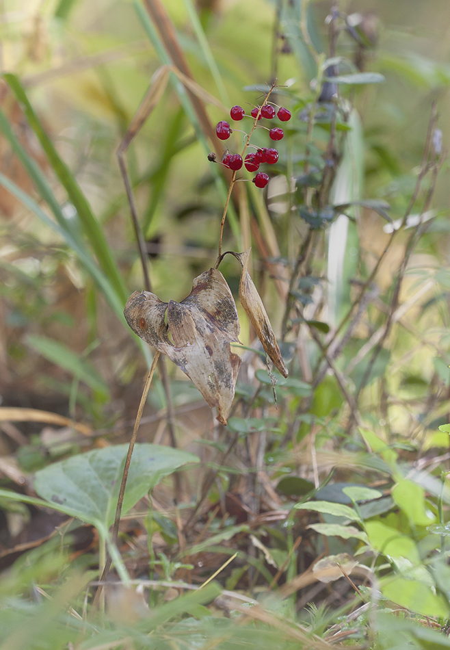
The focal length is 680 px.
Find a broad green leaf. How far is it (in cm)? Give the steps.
Position in the image: (104, 479)
Endpoints: (41, 496), (195, 456)
Span in the image = √((195 − 41)² + (496 − 456)²) = 159 px
Actual span ≈ 5.9 cm
Distance = focal length × actual span ÷ span in the image = 680 × 5.9 ÷ 159 = 25.2 cm
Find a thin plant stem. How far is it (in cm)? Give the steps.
Position in the image: (126, 469)
Endpoints: (97, 603), (156, 350)
Span in the image = √((156 − 97)² + (603 − 350)²) = 260 px
Actual span ≈ 8.1 cm
Distance = focal length × actual span ÷ span in the image = 680 × 8.1 ÷ 260 = 21.2 cm
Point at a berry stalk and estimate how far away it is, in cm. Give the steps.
Position in the image: (234, 172)
Endpoints: (215, 267), (275, 81)
Span in the image = √((275 − 215)² + (267 − 81)²) = 195 px
Actual span ≈ 5.8 cm
Distance = focal length × actual span ÷ span in the image = 680 × 5.8 ÷ 195 = 20.2 cm
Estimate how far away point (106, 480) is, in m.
0.255
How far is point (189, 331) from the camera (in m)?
0.199
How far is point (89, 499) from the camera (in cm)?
24.7
